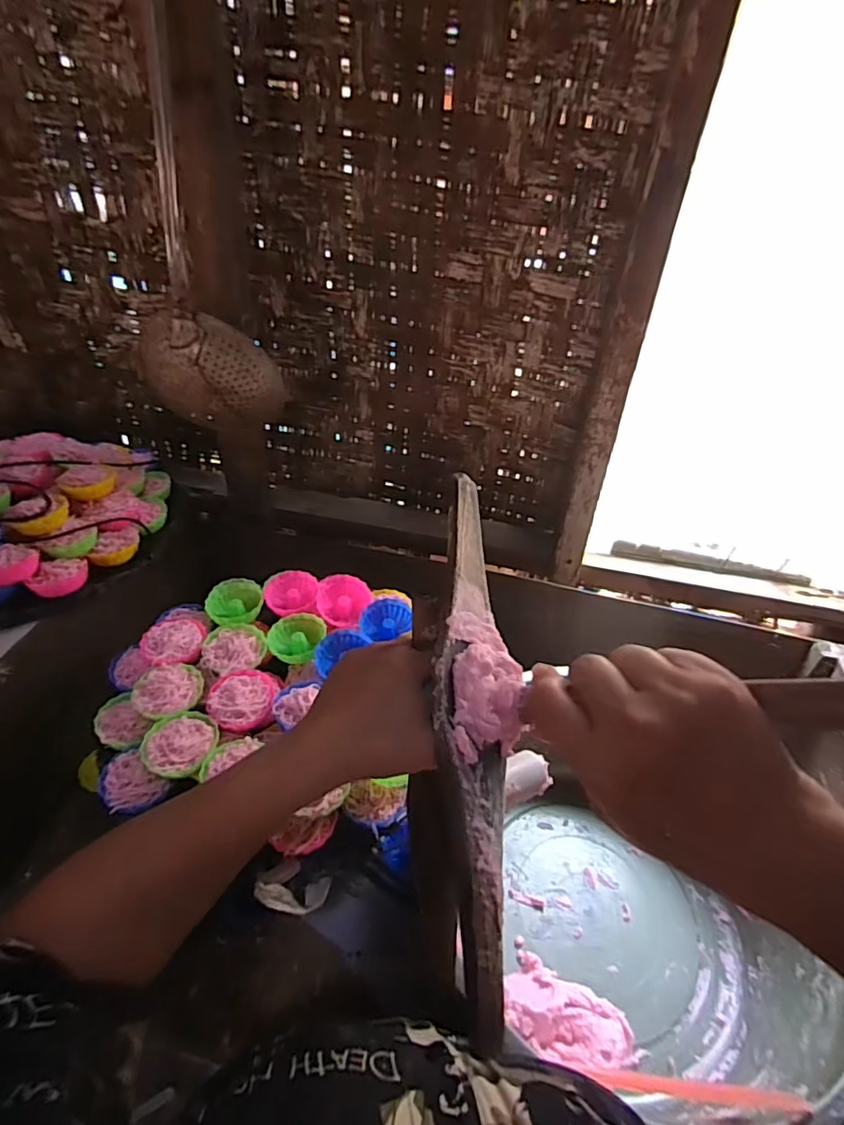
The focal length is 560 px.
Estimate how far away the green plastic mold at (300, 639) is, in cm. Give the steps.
Edge pixels: (266, 635), (326, 635)
Real size ≈ 6.5 cm
Apparent size = 326 - 266 = 60 px
Distance = focal length · real size / apparent size = 560 · 6.5 / 60 = 60.7 cm
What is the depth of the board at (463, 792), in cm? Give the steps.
Edge pixels: (470, 480), (470, 1040)
Real size ≈ 30.6 cm
Apparent size = 1040 - 480 = 560 px
Distance = focal length · real size / apparent size = 560 · 30.6 / 560 = 30.6 cm
